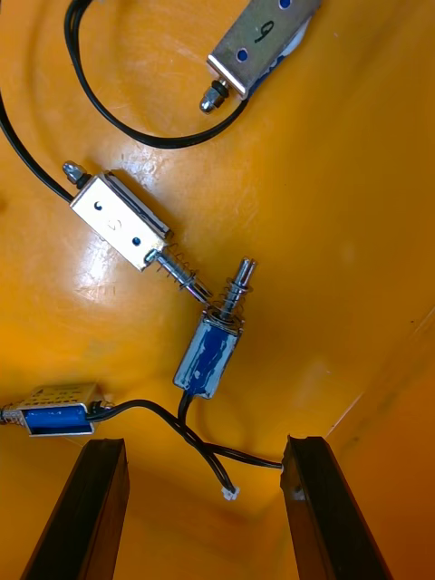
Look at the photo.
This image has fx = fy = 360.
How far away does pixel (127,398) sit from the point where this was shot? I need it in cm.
Looks like 15 cm.
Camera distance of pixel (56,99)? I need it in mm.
Approximately 111 mm.
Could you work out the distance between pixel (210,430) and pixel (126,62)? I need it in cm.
My estimate is 14 cm.
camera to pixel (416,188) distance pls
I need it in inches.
Estimated at 4 in.
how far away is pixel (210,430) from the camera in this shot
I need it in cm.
I'd estimate 15 cm.
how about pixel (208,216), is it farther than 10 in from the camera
nope
